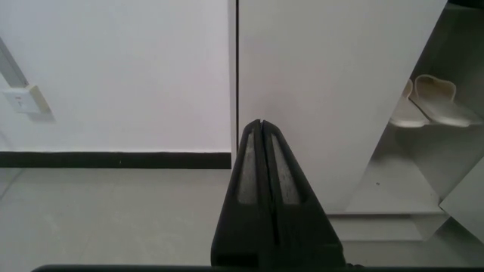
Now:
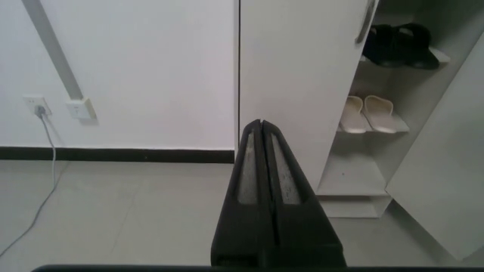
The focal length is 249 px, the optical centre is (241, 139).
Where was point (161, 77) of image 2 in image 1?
[130, 55]
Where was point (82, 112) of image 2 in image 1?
[27, 105]
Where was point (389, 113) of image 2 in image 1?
[451, 99]
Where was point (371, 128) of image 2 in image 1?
[430, 121]
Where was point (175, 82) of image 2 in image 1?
[149, 62]
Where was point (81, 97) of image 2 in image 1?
[25, 85]
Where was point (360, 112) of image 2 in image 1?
[408, 98]
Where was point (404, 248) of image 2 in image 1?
out of view
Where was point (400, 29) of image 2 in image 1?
out of view
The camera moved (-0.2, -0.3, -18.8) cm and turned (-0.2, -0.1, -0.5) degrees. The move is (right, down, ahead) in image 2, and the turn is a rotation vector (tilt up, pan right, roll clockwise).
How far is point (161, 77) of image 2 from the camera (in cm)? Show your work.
Same point in image 1: (130, 55)
Lens distortion: small
Without the rotation = (130, 55) rotated by (0.2, 0.1, 0.5) degrees = (131, 53)
Disparity in x = 131 - 161 = -30 px
Pixels from centre = 131 - 241 = -110 px
Depth = (focal length * move right - pixels from centre * move ahead) / disparity = (249 * (-0.2) - (-110) * (-18.8)) / (-30) = (-49.8 - 2068) / (-30) = -2117.8 / (-30) = 70.6 cm
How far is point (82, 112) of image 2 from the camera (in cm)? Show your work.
Same point in image 1: (27, 105)
Lens distortion: small
Without the rotation = (27, 105) rotated by (0.2, 0.1, 0.5) degrees = (28, 102)
Disparity in x = 28 - 82 = -54 px
Pixels from centre = 28 - 241 = -213 px
Depth = (focal length * move right - pixels from centre * move ahead) / disparity = (249 * (-0.2) - (-213) * (-18.8)) / (-54) = (-49.8 - 4004.4) / (-54) = -4054.2 / (-54) = 75.1 cm
